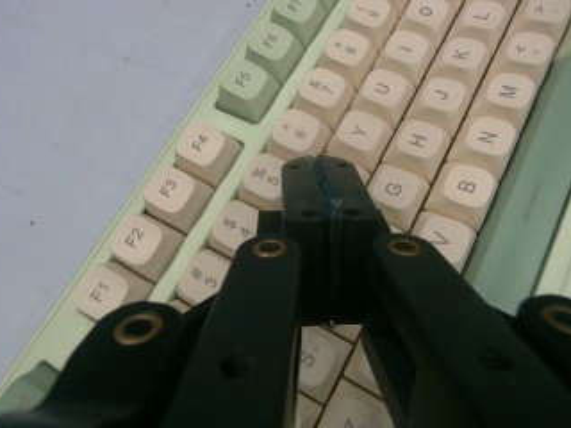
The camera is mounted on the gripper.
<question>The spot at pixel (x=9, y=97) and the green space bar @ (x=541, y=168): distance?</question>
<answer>around 26.4 cm</answer>
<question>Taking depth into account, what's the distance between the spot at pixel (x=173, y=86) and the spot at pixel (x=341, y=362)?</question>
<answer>around 15.8 cm</answer>
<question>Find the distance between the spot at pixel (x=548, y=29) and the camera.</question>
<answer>around 13.0 cm</answer>
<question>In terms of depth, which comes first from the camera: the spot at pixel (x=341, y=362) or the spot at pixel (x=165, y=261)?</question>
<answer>the spot at pixel (x=341, y=362)</answer>
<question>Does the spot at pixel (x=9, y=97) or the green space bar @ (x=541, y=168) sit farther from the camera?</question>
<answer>the spot at pixel (x=9, y=97)</answer>
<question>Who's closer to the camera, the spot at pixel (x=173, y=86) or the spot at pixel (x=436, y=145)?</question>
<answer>the spot at pixel (x=436, y=145)</answer>
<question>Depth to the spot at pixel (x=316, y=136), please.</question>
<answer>around 12.9 cm</answer>
